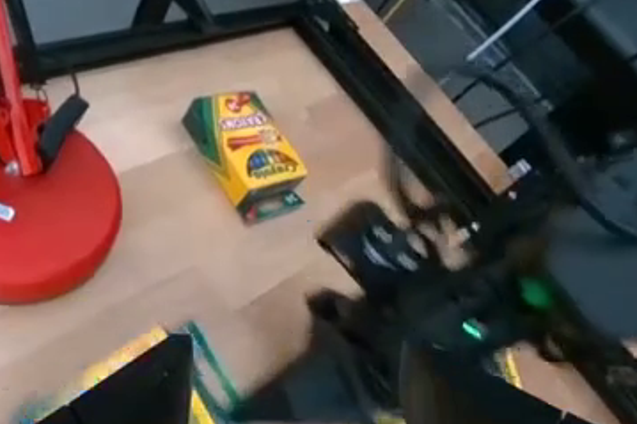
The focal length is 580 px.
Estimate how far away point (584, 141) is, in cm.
85.8
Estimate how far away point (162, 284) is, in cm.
42.0
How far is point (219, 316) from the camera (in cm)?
43.0
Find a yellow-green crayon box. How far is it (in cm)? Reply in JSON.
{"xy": [249, 155], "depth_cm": 48.8}
